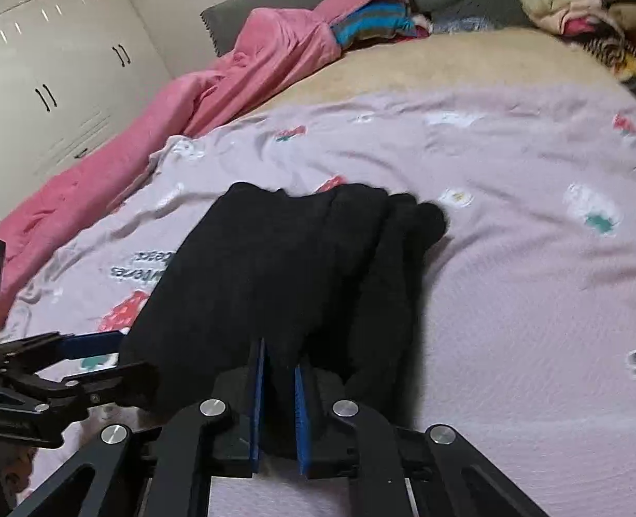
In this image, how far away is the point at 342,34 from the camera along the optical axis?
4.099 ft

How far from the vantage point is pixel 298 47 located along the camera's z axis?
1070 millimetres

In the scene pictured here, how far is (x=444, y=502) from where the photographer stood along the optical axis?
52 millimetres

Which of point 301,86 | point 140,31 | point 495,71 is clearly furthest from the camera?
point 140,31

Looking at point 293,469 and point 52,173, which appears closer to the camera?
point 293,469

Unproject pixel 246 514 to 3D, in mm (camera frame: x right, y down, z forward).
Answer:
(-36, 148, 136)

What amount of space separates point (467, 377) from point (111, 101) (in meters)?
2.762

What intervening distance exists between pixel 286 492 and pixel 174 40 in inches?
120.40

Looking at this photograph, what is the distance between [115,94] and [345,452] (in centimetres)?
280.4

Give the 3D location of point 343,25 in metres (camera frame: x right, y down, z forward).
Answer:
(0.164, -1.117, 1.232)

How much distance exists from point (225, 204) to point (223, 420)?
27.7 centimetres

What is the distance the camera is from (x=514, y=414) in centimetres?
13.9

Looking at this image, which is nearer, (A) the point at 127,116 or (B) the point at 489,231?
(B) the point at 489,231

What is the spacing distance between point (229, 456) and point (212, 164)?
0.552m

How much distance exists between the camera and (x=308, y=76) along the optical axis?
1.095 meters

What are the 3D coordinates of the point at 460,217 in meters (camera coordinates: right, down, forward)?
(0.131, -0.038, 0.269)

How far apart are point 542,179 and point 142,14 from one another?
321.2cm

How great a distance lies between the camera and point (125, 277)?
0.387 m

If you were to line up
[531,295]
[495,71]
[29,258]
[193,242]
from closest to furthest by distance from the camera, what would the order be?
1. [531,295]
2. [193,242]
3. [29,258]
4. [495,71]

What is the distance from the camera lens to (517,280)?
0.203m

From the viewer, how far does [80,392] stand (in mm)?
107

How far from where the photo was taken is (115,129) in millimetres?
1984

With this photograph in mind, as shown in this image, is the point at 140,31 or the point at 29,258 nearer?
the point at 29,258
